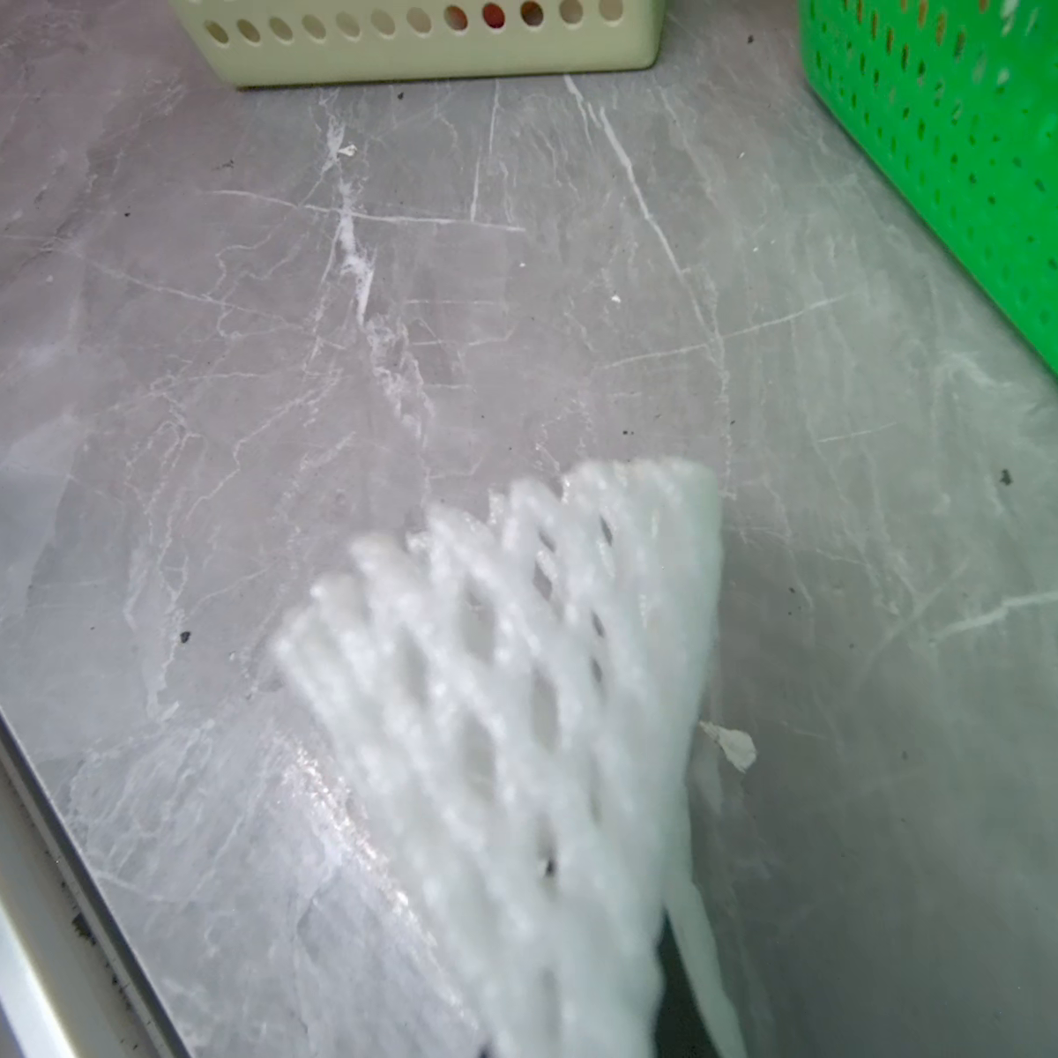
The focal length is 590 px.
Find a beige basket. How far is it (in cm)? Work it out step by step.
Location: (269, 41)
Opposite edges: (195, 43), (659, 43)
Apparent size = 659 − 195 = 464 px
Real size ≈ 18.8 cm
Distance = focal length × real size ÷ apparent size = 590 × 18.8 ÷ 464 = 23.9 cm
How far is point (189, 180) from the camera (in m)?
0.243
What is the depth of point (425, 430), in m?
0.180
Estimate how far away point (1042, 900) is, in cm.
11.7
